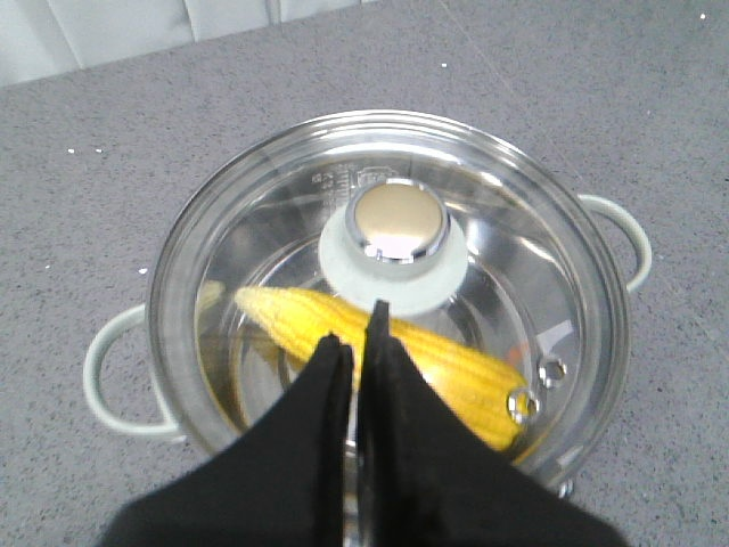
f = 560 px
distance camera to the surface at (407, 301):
25cm
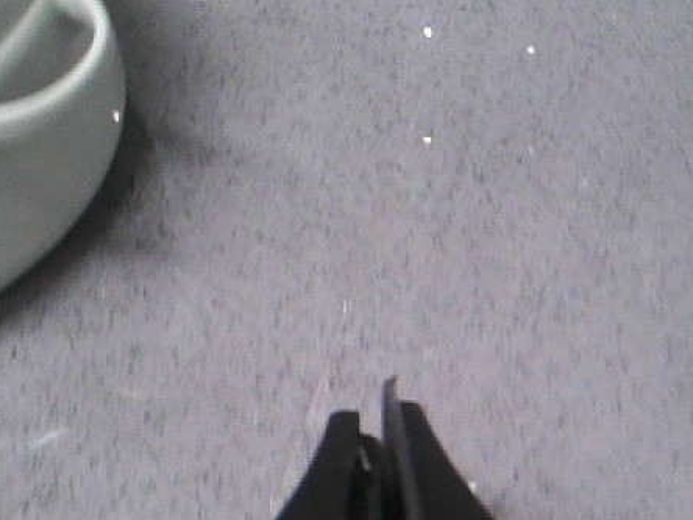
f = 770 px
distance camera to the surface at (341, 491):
9cm
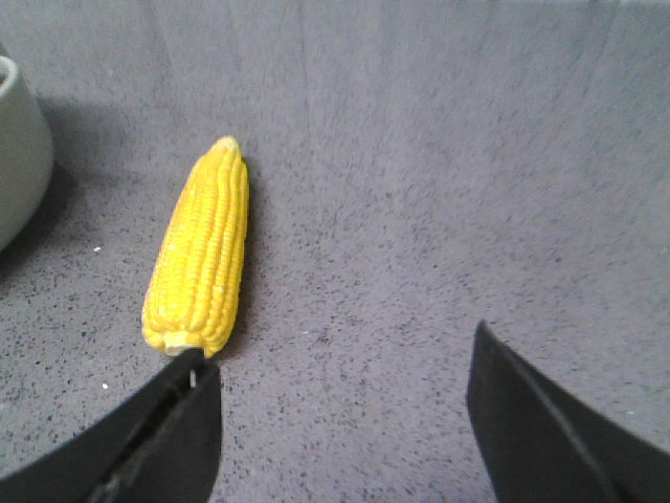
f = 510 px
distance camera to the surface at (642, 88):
49cm
